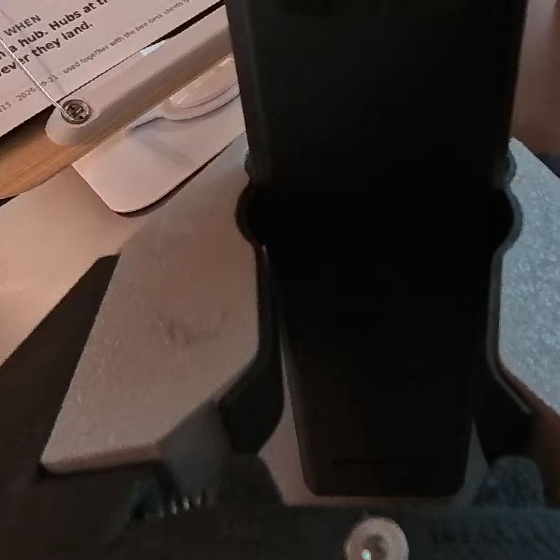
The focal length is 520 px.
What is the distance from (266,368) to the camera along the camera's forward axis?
77mm

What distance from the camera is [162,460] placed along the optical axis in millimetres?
70

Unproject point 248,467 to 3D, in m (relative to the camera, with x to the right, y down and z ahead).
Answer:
(-0.002, 0.020, 0.066)

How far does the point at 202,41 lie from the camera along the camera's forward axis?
0.256 m

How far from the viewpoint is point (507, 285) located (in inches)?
3.18

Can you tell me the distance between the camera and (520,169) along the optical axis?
0.103 meters

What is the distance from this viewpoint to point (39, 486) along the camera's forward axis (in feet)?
0.231

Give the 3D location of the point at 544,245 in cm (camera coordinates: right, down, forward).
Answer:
(4.7, -0.6, 8.6)

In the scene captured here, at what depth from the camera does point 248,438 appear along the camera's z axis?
8.1cm

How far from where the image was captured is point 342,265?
0.111 meters

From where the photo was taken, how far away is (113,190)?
37.9cm

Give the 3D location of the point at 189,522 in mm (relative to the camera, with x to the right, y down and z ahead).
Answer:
(-8, 23, 60)
